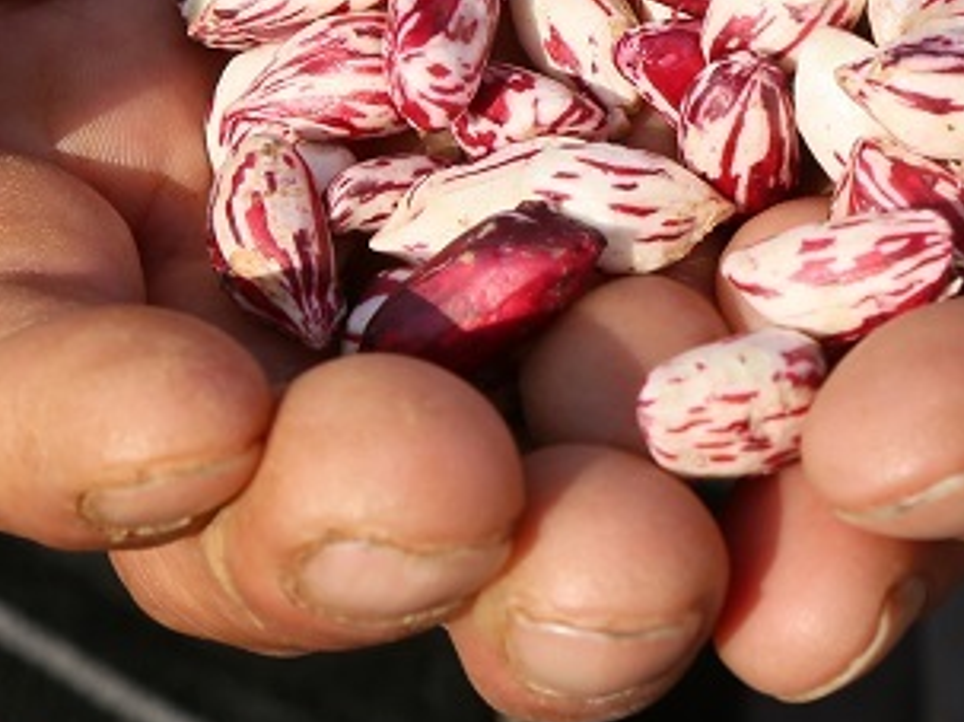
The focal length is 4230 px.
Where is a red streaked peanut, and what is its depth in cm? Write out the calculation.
Pixel: (571, 189)
Endpoints: (399, 208), (730, 201)
Span in pixels = sqrt((730 - 399)^2 + (208 - 201)^2) = 331 px
True span ≈ 3.2 cm
Distance = focal length * true span / span in pixels = 4230 * 3.2 / 331 = 40.9 cm
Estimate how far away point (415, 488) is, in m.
0.35
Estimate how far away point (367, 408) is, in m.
0.35
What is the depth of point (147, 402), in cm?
35.1
